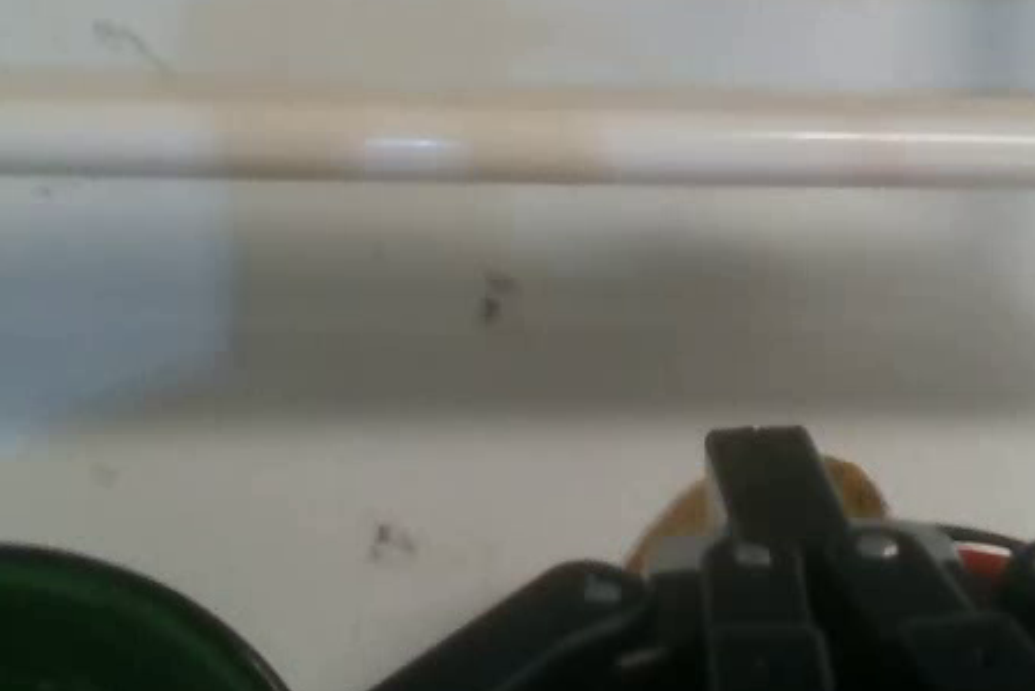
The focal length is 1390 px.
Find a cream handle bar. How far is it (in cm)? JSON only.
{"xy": [65, 121], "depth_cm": 24.8}
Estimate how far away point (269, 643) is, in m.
0.33
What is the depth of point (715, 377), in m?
0.38
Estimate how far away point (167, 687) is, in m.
0.27
